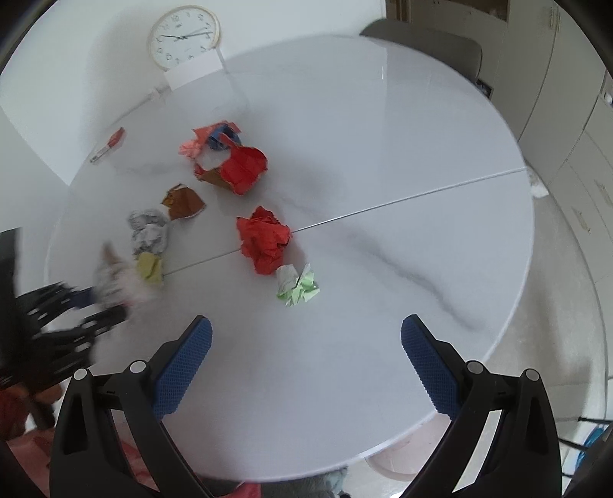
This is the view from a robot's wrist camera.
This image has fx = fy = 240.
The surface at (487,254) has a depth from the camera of 20.0 cm.
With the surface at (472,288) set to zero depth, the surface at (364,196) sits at 6.4 cm.
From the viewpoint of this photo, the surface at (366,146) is 28.9 cm away.
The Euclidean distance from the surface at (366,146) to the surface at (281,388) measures 30.1 cm.
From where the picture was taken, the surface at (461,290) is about 19.2 cm away.
